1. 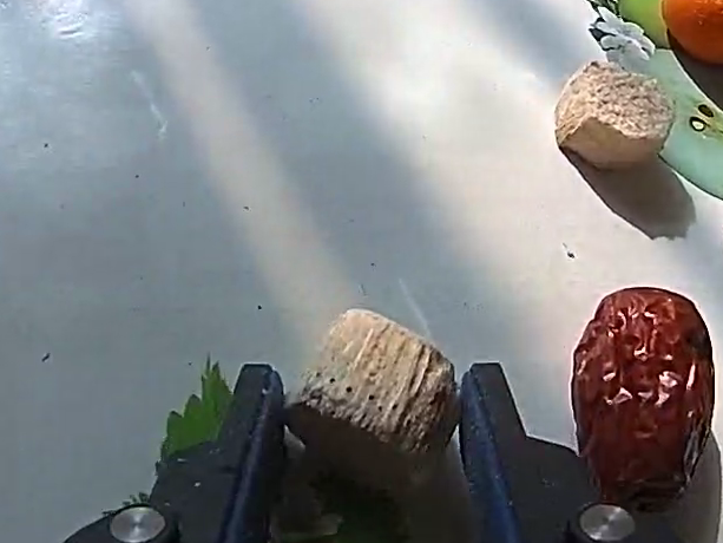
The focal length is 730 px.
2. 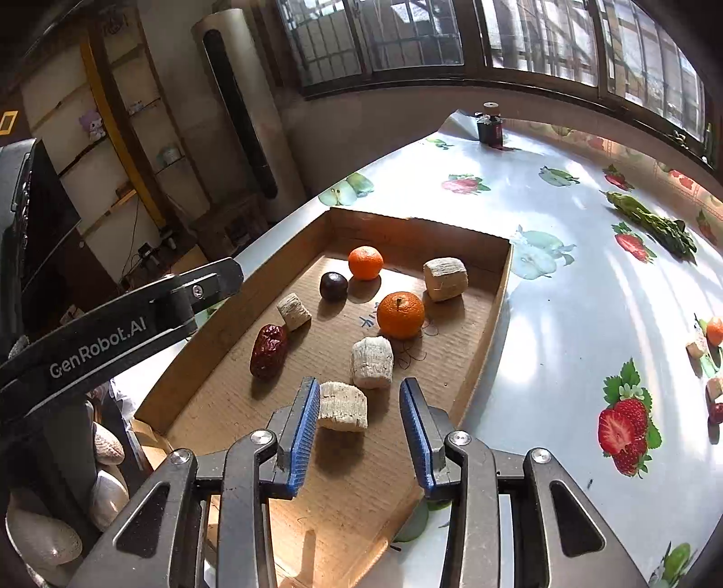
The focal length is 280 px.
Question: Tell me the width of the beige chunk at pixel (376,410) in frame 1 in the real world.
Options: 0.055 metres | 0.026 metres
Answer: 0.026 metres

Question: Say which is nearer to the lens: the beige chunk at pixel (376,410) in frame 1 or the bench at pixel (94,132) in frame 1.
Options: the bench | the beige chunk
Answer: the beige chunk

